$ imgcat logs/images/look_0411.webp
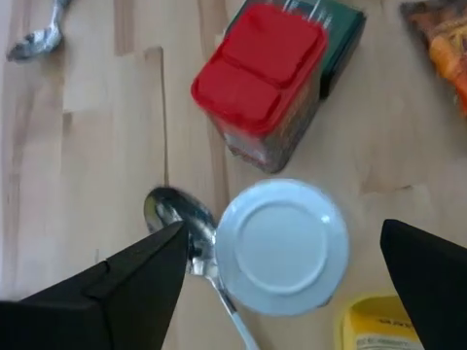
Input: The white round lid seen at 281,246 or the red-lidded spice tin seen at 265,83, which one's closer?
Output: The white round lid.
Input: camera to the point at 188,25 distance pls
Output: 0.264m.
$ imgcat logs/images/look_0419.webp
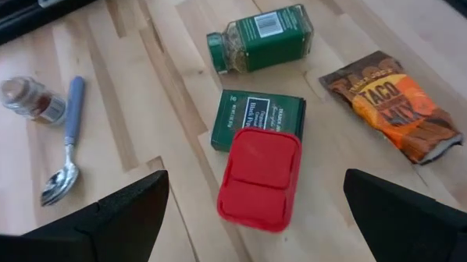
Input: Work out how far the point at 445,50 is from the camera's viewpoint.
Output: 0.265m.
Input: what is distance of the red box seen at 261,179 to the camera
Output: 0.161m.
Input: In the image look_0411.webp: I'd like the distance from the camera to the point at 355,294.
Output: 0.188m.
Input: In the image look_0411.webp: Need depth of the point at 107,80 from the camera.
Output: 0.266m.
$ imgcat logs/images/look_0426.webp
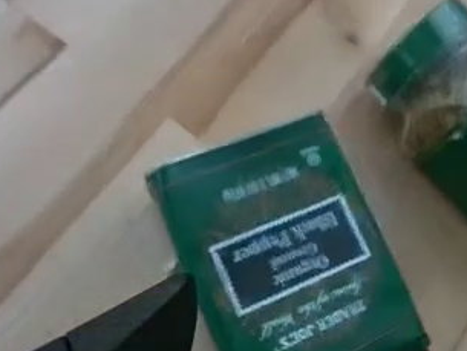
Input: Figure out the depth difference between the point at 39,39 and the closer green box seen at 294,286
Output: 0.050m.
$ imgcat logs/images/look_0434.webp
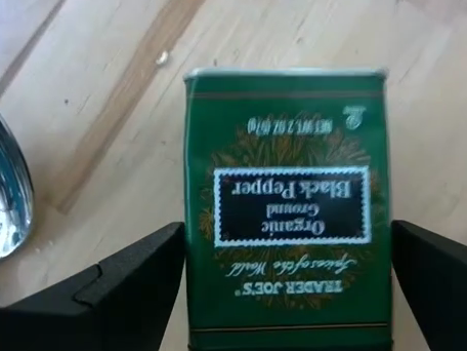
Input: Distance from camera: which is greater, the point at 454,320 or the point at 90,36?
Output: The point at 90,36.
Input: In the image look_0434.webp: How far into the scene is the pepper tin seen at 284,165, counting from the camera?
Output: 0.086m.
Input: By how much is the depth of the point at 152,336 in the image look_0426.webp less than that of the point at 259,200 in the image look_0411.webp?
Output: 0.024m.
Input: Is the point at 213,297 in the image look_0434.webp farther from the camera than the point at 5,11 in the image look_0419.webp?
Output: No.
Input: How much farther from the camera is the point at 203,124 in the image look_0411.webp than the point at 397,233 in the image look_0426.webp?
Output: 0.061m.
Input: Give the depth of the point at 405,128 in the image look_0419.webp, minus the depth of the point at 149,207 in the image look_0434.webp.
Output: 0.091m.
